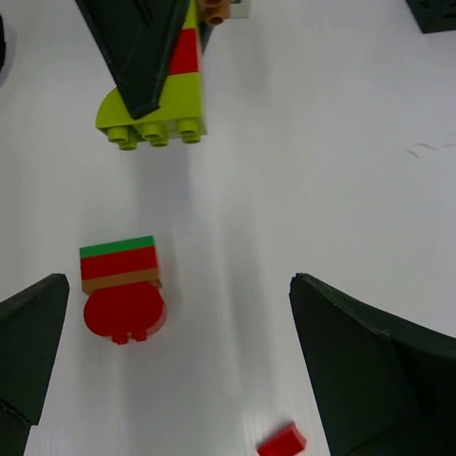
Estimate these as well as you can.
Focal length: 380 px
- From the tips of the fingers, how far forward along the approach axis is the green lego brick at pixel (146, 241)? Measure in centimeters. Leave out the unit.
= 11.9
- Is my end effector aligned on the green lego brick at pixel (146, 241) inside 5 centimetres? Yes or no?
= no
